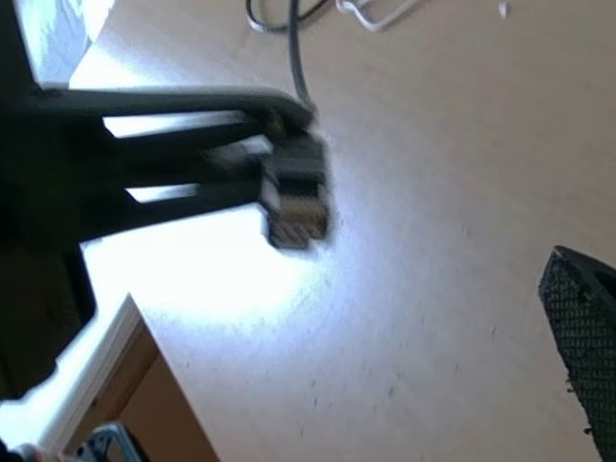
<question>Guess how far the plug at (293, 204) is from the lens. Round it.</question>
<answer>13 cm.</answer>
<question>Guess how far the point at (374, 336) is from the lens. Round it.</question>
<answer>46 cm.</answer>
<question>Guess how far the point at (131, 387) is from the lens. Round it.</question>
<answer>135 cm.</answer>
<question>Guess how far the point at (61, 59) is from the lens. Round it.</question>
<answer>170 cm.</answer>
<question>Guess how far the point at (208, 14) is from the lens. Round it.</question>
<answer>81 cm.</answer>
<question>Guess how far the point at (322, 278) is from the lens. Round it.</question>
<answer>51 cm.</answer>
